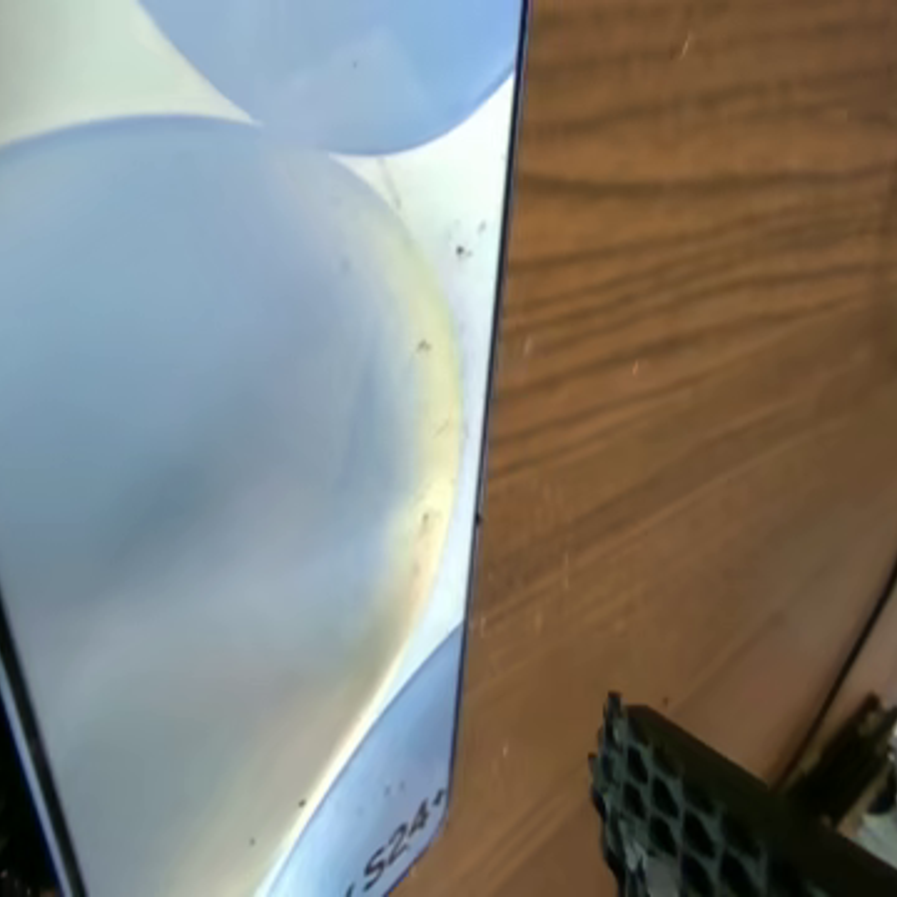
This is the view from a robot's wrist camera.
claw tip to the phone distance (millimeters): 63
